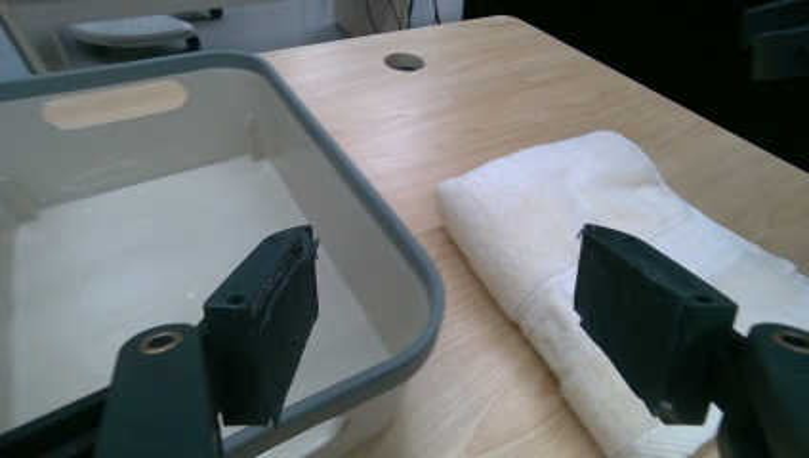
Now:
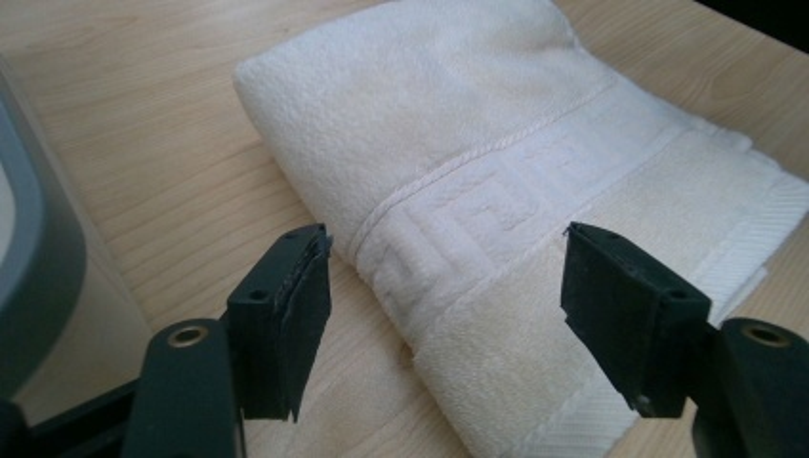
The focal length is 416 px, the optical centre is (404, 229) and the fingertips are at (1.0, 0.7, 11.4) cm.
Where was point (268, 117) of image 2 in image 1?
[463, 219]
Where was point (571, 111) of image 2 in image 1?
[661, 233]
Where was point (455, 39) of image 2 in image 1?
[581, 178]
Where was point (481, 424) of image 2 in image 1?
[613, 425]
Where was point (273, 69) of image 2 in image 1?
[469, 190]
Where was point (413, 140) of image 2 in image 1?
[563, 245]
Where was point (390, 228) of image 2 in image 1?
[551, 299]
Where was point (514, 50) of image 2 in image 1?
[620, 187]
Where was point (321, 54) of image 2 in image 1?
[501, 184]
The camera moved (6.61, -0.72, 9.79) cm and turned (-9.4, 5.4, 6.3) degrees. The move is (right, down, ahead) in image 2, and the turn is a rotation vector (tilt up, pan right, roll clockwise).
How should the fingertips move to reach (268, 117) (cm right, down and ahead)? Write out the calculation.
In image 1: (463, 219)
Lens distortion: small
Without the rotation = (463, 219) rotated by (9.4, -5.4, -6.3) degrees = (419, 146)
Disparity in x = 419 − 268 = 151 px
Pixels from centre = 419 − 404 = 15 px
Depth = (focal length × move right − pixels from centre × move ahead) / disparity = (416 × 6.61 − 15 × 9.79) / 151 = (2749.76 − 146.85) / 151 = 2602.91 / 151 = 17.2 cm
Right of the camera = (x − centre x) × depth / focal length = (268 − 404) × 17.2 / 416 = -5.6 cm
Down from the camera = (y − centre y) × depth / focal length = (117 − 229) × 17.2 / 416 = -4.6 cm
From the fingertips = (right, down, depth) − fingertips = (-5.6, -4.6, 17.2) − (1.0, 0.7, 11.4) = (-6.6, -5.3, 5.8) cm
Between the fingers? no
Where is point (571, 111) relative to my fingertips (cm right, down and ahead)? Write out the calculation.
In image 1: (661, 233)
Lens distortion: small
Without the rotation = (661, 233) rotated by (9.4, -5.4, -6.3) degrees = (609, 141)
Disparity in x = 609 − 571 = 38 px
Pixels from centre = 609 − 404 = 205 px
Depth = (focal length × move right − pixels from centre × move ahead) / disparity = (416 × 6.61 − 205 × 9.79) / 38 = (2749.76 − 2006.95) / 38 = 742.81 / 38 = 19.5 cm
Right of the camera = (x − centre x) × depth / focal length = (571 − 404) × 19.5 / 416 = 7.8 cm
Down from the camera = (y − centre y) × depth / focal length = (111 − 229) × 19.5 / 416 = -5.5 cm
From the fingertips = (right, down, depth) − fingertips = (7.8, -5.5, 19.5) − (1.0, 0.7, 11.4) = (6.8, -6.2, 8.1) cm
Between the fingers? no
